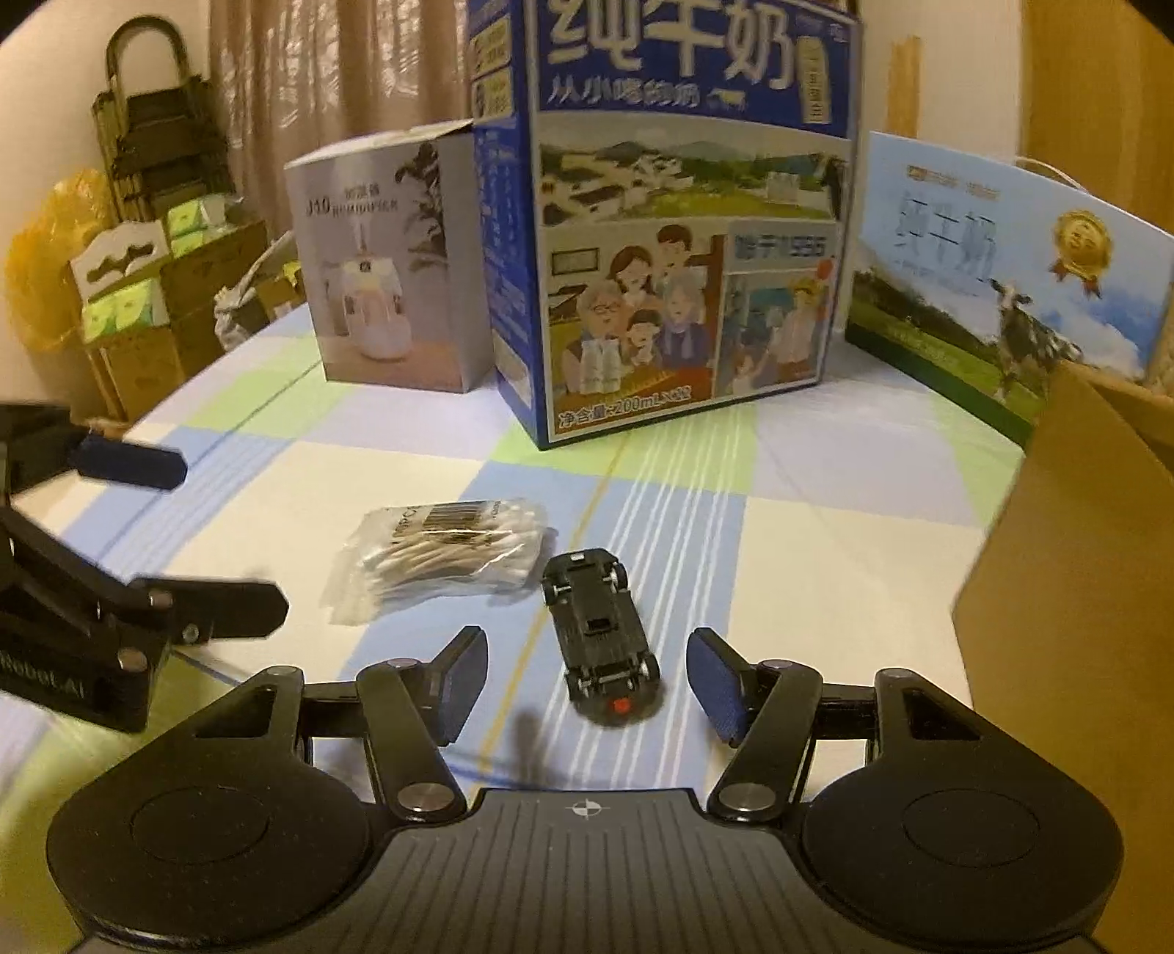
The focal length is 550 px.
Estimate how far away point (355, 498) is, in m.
0.29
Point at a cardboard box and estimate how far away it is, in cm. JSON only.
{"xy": [385, 210], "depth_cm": 29.8}
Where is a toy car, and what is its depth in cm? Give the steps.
Pixel: (613, 674)
Opposite edges: (559, 645), (640, 624)
Size in pixels = √((640 − 559)² + (645 − 624)²) = 84 px
Actual size ≈ 3.0 cm
Distance = focal length × actual size / size in pixels = 550 × 3.0 / 84 = 19.6 cm
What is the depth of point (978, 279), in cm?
30.6
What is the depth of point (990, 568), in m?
0.18
